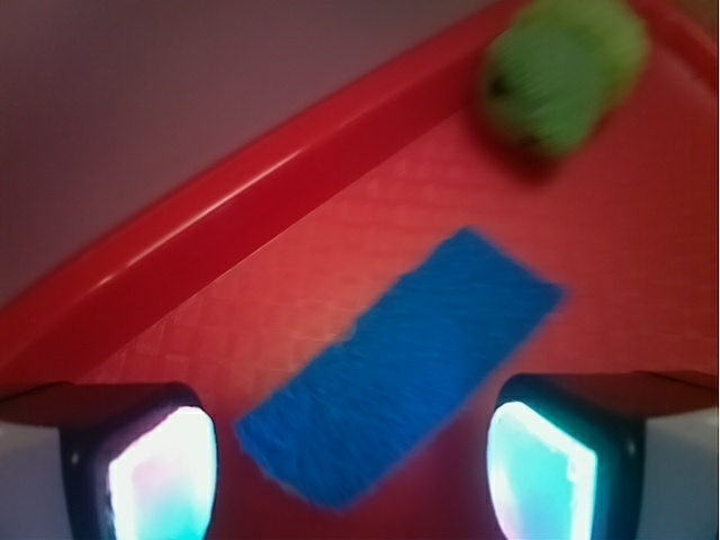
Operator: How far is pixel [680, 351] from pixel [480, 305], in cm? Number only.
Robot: 7.2
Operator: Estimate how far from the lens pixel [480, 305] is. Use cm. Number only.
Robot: 12.2
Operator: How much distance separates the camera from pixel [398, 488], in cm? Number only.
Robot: 10.6
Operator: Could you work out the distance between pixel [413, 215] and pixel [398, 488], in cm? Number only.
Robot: 8.8
